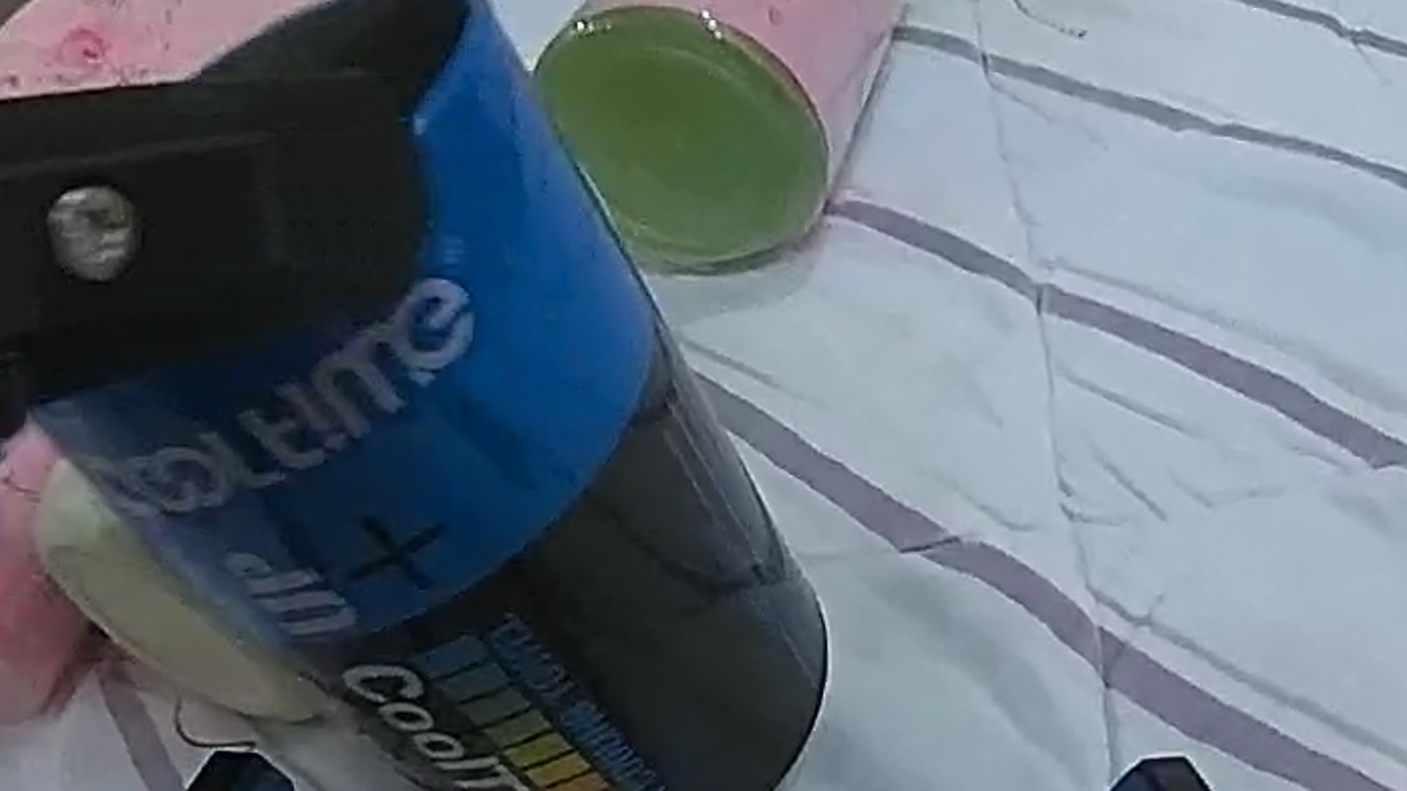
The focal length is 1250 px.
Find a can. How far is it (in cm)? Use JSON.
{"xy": [488, 512], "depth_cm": 11.8}
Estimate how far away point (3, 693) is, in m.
0.22
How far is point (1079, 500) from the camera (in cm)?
19.5
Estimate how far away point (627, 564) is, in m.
0.13
